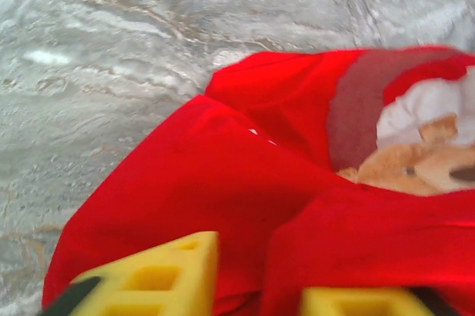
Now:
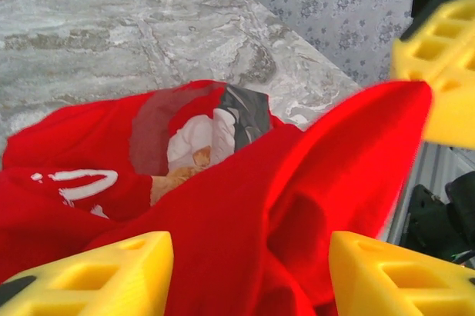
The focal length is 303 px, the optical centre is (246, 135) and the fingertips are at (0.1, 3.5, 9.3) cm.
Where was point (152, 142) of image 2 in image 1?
[360, 110]
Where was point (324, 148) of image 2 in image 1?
out of view
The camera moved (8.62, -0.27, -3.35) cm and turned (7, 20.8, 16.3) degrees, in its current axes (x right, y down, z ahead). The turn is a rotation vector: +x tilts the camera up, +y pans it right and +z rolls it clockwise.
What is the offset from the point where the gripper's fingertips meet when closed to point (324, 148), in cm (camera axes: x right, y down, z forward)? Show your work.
Match in image 1: out of view, so can't triangulate
Estimated depth ≈ 10.9 cm
Right of the camera = (x - centre x) · depth / focal length = (324 - 246) · 10.9 / 303 = 2.8 cm
Down from the camera = (y - centre y) · depth / focal length = (148 - 135) · 10.9 / 303 = 0.5 cm
From the fingertips = (right, down, depth) - fingertips = (2.8, 0.5, 10.9) - (0.1, 3.5, 9.3) = (2.7, -3.0, 1.6) cm
Between the fingers? no
